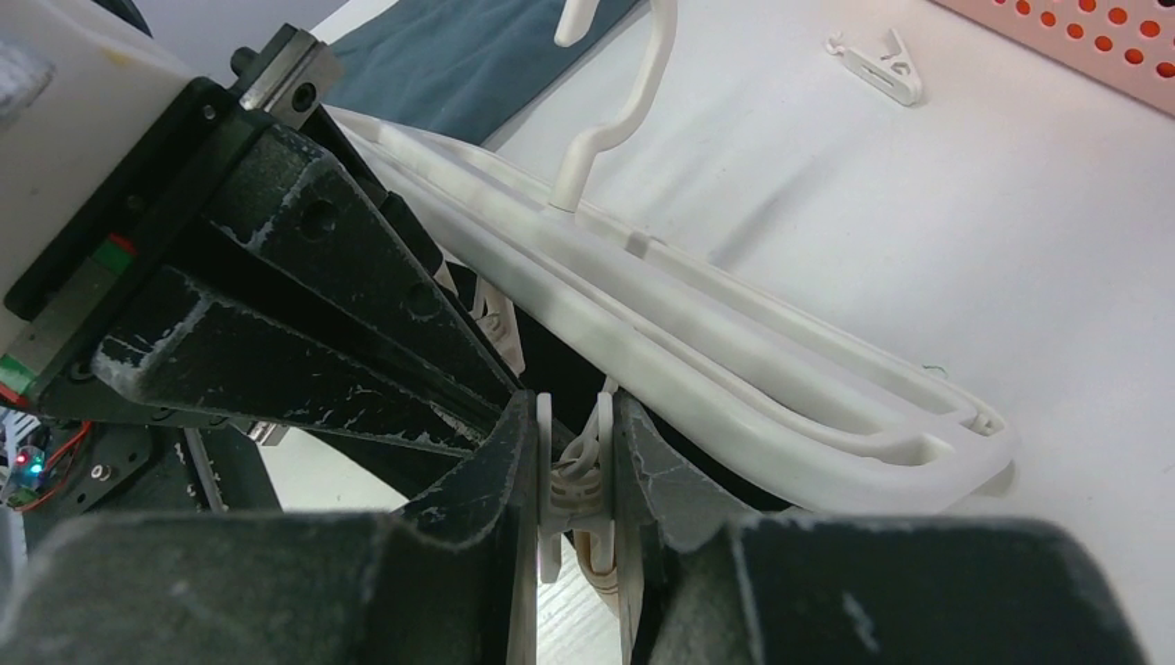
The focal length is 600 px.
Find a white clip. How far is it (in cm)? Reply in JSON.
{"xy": [891, 75], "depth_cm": 33.5}
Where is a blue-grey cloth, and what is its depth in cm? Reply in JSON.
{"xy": [451, 61], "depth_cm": 43.4}
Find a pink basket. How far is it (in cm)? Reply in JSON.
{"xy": [1111, 38], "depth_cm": 28.8}
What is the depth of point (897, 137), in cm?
33.1
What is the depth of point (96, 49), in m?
0.09
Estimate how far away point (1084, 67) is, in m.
0.31
